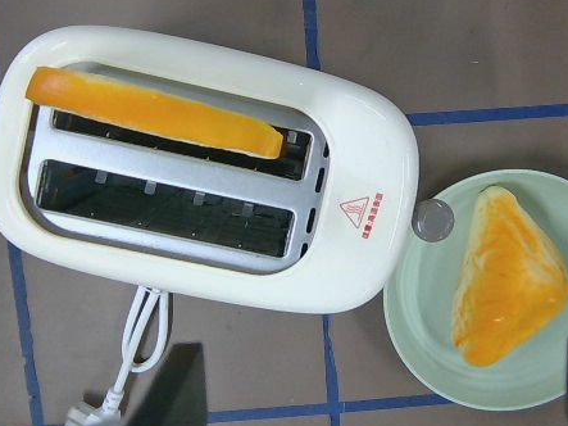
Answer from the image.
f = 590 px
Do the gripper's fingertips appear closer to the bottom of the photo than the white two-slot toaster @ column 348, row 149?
Yes.
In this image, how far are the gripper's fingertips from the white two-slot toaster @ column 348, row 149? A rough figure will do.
Around 6 in, I'd say.
